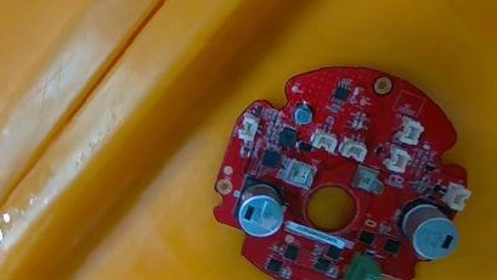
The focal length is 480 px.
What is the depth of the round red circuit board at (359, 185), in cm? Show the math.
True size ≈ 9.1 cm
Opposite edges: (229, 143), (454, 217)
Size in pixels = √((454 − 229)² + (217 − 143)²) = 237 px
Distance from the camera = focal length × true size / size in pixels = 480 × 9.1 / 237 = 18.4 cm
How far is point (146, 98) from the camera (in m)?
0.13
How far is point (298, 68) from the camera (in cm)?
18.4
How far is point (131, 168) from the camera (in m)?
0.19
